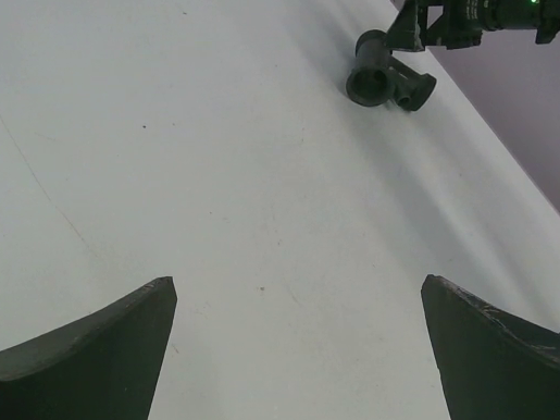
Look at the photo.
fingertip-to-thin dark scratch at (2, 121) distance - 41.7 centimetres
